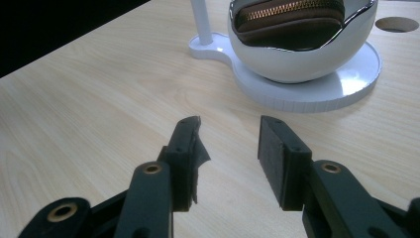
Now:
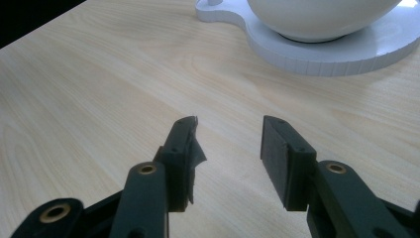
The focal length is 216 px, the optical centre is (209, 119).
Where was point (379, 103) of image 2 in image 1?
[342, 137]
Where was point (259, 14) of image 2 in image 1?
[242, 60]
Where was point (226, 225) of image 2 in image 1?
out of view
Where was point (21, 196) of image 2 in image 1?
[23, 222]
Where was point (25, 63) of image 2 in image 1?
[27, 92]
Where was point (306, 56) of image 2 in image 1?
[282, 95]
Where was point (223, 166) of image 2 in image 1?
[210, 192]
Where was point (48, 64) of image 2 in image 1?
[50, 94]
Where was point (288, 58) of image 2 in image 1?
[268, 96]
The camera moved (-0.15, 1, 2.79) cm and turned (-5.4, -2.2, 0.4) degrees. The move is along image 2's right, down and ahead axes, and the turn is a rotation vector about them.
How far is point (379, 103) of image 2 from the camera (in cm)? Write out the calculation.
Same point in image 1: (342, 137)
Lens distortion: small
With the camera's turn undone = (342, 137) rotated by (5.4, 2.2, -0.4) degrees = (353, 116)
Shift in x = 353 - 379 = -26 px
Pixels from centre = 353 - 209 = 144 px
Depth = (focal length · move right - pixels from centre · move ahead) / shift = (216 · (-0.15) - 144 · 2.79) / (-26) = (-32.4 - 401.76) / (-26) = -434.16 / (-26) = 16.7 cm
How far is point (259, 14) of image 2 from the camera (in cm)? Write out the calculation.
Same point in image 1: (242, 60)
Lens distortion: small
With the camera's turn undone = (242, 60) rotated by (5.4, 2.2, -0.4) degrees = (251, 37)
Shift in y = 37 - 14 = 23 px
Pixels from centre = 37 - 119 = -82 px
Depth = (focal length · move down - pixels from centre · move ahead) / shift = (216 · 1 - (-82) · 2.79) / 23 = (216 - (-228.78)) / 23 = 444.78 / 23 = 19.3 cm
